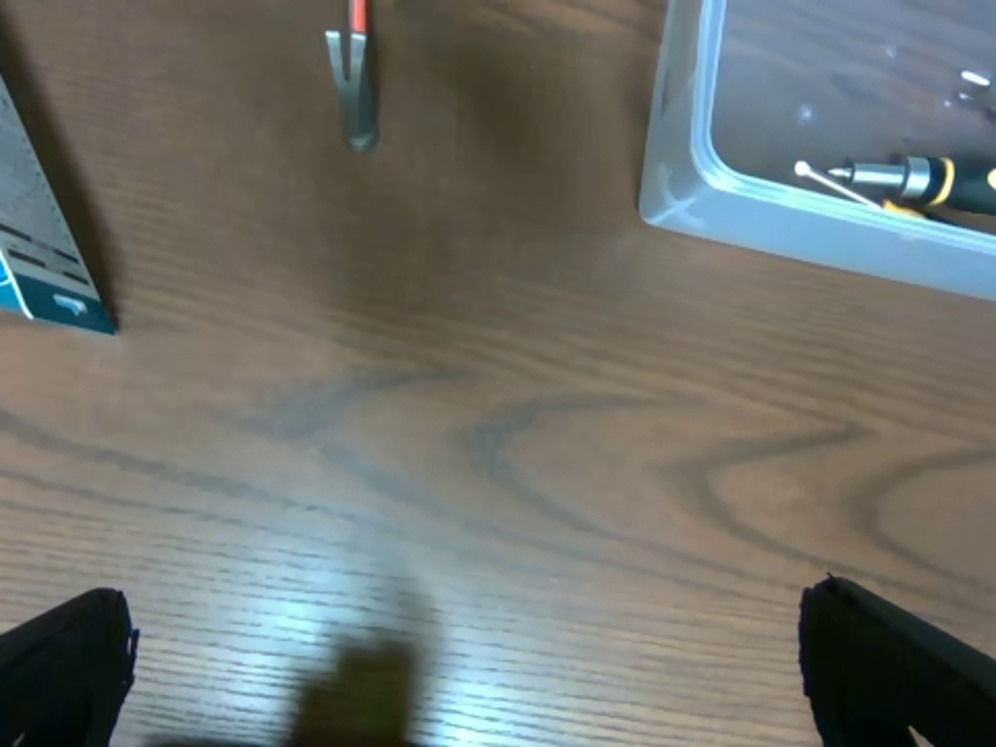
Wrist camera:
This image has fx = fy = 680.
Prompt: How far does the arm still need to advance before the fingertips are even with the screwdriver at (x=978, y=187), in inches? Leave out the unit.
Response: 11.2

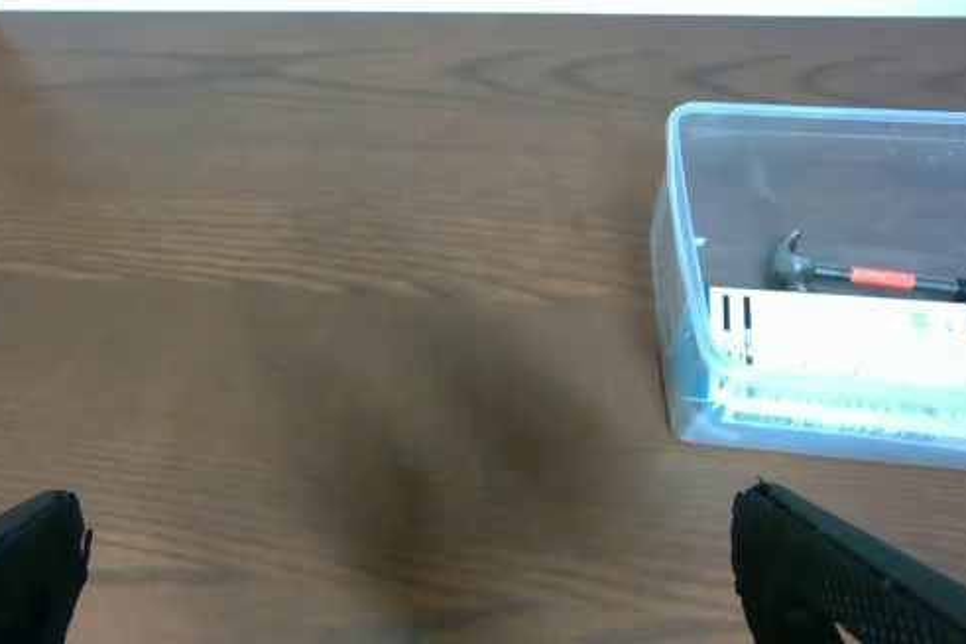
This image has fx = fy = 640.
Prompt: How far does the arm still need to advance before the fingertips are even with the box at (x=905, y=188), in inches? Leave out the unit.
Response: 12.6

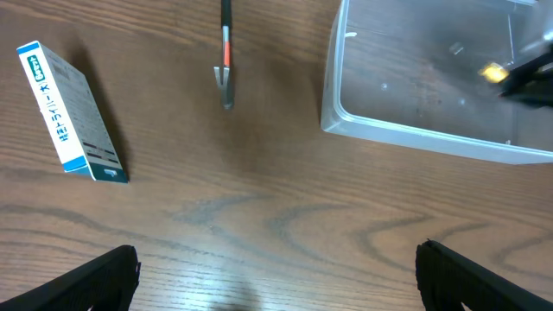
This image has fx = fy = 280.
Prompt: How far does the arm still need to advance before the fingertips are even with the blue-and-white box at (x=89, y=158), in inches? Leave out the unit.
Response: 6.4

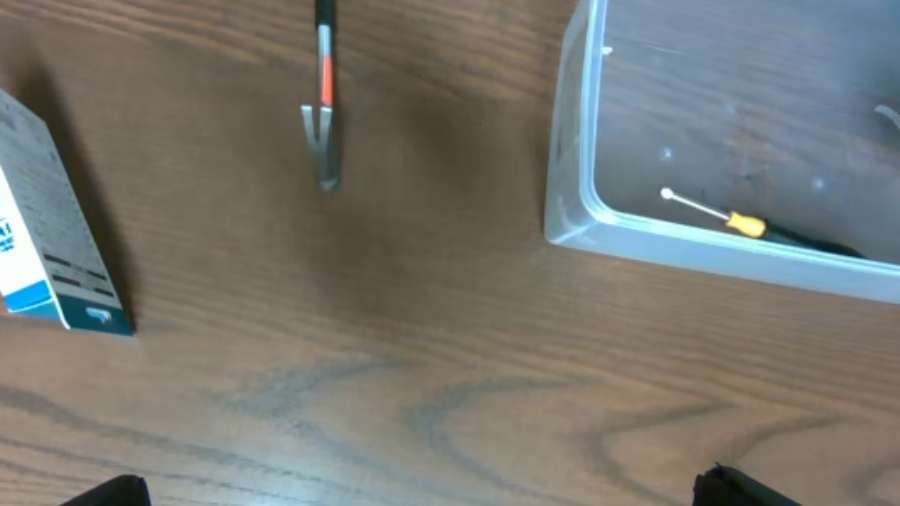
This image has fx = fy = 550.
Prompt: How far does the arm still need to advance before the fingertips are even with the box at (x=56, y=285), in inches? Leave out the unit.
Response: 6.4

